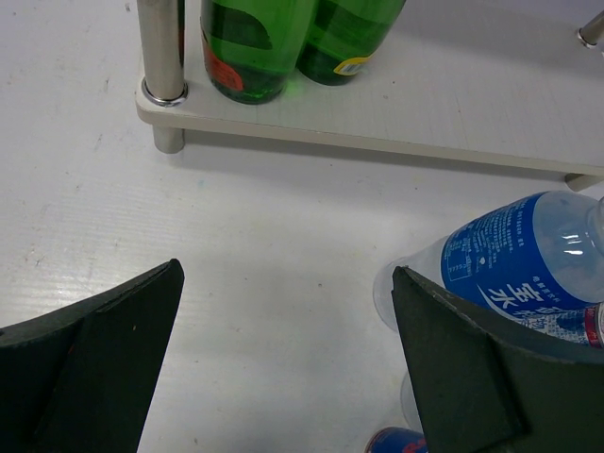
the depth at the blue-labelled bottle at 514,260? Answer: 18 cm
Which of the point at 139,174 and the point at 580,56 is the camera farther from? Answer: the point at 580,56
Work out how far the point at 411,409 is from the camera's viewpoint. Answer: 29 cm
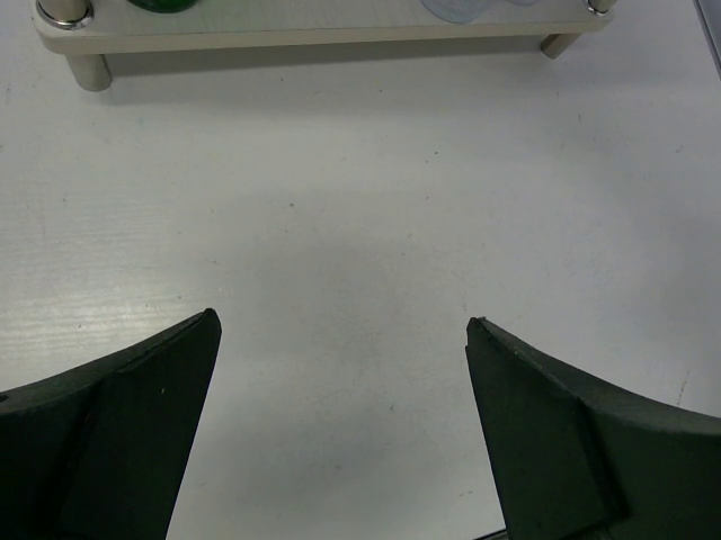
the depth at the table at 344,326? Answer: 35 cm
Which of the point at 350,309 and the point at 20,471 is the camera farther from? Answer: the point at 350,309
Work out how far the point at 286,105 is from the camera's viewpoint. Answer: 37 cm
